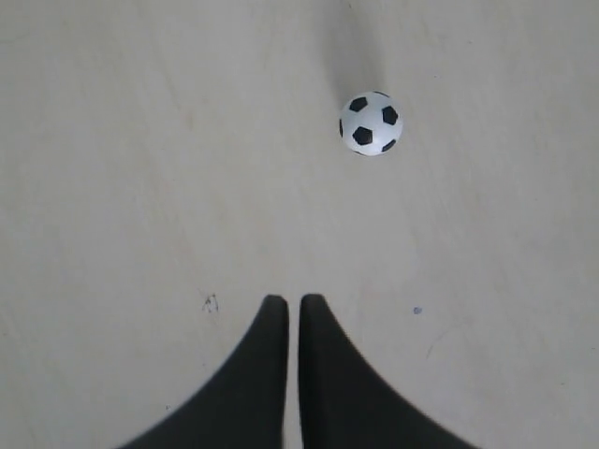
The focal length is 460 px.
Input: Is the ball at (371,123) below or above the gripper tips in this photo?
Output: above
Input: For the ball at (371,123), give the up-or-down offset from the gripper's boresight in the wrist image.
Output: 26 mm up
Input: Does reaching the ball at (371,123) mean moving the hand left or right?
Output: right
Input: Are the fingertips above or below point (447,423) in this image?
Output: above
